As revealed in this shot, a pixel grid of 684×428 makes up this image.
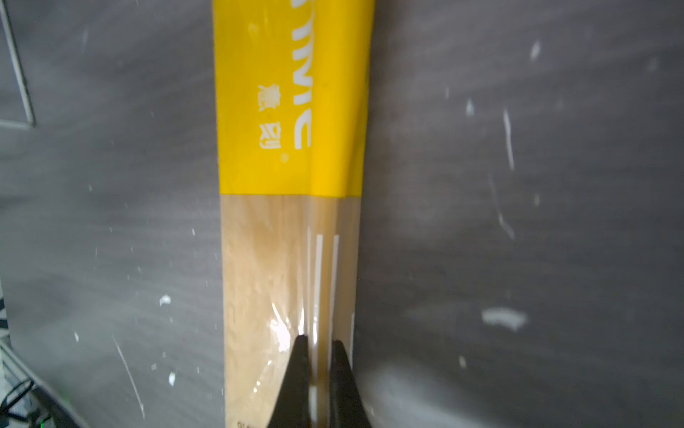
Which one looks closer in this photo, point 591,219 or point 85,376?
point 591,219

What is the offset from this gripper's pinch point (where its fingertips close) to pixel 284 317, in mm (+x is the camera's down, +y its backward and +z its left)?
(-6, -19, 19)

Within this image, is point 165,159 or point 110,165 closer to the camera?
point 165,159

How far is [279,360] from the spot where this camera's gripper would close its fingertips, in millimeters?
38

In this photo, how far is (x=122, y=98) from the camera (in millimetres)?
180

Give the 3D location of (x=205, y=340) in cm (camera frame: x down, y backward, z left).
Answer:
(7.9, -16.4, 8.3)

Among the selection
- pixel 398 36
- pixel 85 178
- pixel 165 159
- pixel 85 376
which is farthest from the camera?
pixel 85 376

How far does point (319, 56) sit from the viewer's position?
0.081 m

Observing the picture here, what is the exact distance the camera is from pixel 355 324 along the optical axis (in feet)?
0.365

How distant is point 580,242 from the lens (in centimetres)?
7.4

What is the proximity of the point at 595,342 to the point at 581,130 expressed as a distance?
0.061 metres

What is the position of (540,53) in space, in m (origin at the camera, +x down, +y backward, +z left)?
(-0.047, -0.073, -0.066)

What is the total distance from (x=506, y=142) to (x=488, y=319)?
0.191 feet

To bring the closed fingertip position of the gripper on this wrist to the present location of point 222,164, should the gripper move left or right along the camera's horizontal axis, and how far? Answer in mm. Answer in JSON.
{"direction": "left", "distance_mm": 50}

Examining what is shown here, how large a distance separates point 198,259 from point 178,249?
22mm

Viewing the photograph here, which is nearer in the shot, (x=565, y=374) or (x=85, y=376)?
(x=565, y=374)

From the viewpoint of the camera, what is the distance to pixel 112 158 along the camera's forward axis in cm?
19.6

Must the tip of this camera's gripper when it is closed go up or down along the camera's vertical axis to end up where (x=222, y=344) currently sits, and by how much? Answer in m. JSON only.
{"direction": "down", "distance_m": 0.027}

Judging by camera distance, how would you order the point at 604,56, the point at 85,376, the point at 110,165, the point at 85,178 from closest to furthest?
the point at 604,56
the point at 110,165
the point at 85,178
the point at 85,376

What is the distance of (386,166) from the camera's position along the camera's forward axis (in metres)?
0.098

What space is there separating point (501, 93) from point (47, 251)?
1.505 feet

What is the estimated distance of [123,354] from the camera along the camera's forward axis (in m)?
0.225

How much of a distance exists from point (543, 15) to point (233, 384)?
0.205 meters

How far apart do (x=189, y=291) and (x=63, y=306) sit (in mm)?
254

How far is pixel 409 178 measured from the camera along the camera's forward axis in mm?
94

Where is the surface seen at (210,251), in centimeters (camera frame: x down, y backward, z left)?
(2.1, -15.2, 7.4)

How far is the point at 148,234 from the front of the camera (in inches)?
7.21
